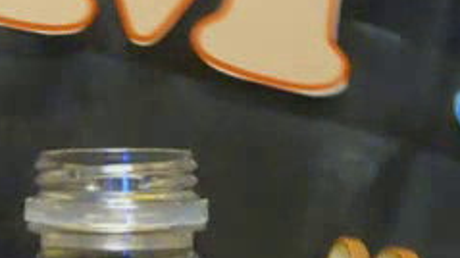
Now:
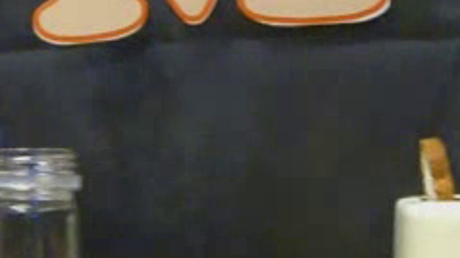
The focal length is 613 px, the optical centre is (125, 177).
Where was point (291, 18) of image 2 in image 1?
[240, 69]
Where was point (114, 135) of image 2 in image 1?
[8, 134]
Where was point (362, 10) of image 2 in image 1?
[315, 83]
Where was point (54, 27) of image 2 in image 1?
out of view
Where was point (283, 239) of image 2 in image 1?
out of view
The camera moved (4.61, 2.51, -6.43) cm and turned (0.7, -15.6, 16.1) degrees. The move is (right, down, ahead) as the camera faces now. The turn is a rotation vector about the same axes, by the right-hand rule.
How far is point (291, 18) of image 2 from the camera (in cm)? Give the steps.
In image 1: (240, 69)
Lens distortion: too large to triangulate
Depth by eye ~ 55.7 cm
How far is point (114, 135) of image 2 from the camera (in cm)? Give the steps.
In image 1: (8, 134)
Lens distortion: too large to triangulate
Depth by eye ~ 63.4 cm
